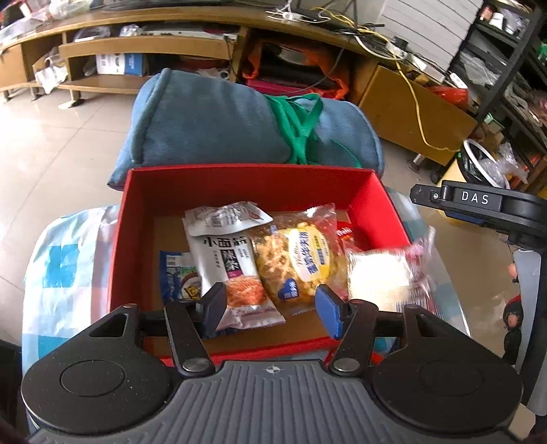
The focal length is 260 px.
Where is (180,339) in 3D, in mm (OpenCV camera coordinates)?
(-29, 34, 71)

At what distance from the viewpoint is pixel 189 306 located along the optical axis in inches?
3.92

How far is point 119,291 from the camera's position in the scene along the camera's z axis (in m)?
0.175

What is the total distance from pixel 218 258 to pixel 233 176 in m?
0.087

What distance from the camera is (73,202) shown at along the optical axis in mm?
542

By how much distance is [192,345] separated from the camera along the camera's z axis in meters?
0.068

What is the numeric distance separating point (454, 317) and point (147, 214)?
43.0 centimetres

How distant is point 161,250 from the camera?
244 mm

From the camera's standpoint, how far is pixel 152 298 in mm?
223

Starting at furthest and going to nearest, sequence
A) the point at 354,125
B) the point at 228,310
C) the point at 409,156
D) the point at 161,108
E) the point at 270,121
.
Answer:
1. the point at 409,156
2. the point at 354,125
3. the point at 270,121
4. the point at 161,108
5. the point at 228,310

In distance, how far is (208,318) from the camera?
10.1cm

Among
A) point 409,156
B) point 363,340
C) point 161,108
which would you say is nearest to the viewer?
point 363,340

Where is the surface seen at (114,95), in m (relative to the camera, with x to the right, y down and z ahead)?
(-0.667, -0.567, 0.809)

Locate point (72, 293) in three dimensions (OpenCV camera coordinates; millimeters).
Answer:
(-216, 68, 206)

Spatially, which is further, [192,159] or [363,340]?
[192,159]

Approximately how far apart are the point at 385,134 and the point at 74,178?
1.008 m

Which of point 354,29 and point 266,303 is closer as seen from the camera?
point 266,303

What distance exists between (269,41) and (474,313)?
1121 millimetres

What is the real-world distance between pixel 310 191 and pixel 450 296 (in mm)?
262

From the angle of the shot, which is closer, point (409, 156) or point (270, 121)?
point (270, 121)

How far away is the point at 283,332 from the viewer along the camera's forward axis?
228 millimetres

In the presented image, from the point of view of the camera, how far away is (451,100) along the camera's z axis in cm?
59.1
